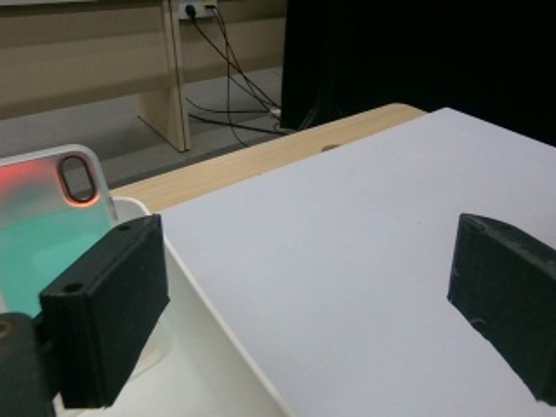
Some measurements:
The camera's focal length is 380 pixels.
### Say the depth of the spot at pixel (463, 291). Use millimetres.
Roughly 95 millimetres

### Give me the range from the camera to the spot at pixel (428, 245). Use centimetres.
Roughly 36.3 centimetres

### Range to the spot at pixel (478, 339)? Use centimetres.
Roughly 28.1 centimetres

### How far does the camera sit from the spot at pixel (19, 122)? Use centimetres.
Roughly 206.5 centimetres

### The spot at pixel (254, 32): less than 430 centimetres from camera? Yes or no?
Yes

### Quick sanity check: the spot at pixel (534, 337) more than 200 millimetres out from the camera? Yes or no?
No

